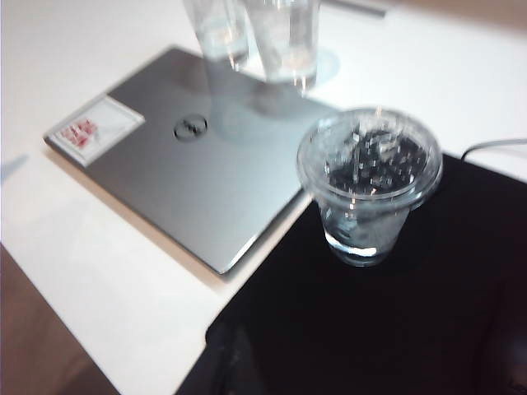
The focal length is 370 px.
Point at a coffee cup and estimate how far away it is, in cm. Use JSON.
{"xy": [367, 186], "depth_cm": 24.3}
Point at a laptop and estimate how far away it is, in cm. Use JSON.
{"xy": [198, 174], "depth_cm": 39.7}
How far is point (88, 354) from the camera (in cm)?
31.4
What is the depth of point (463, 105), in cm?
43.2
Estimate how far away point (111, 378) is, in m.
0.300
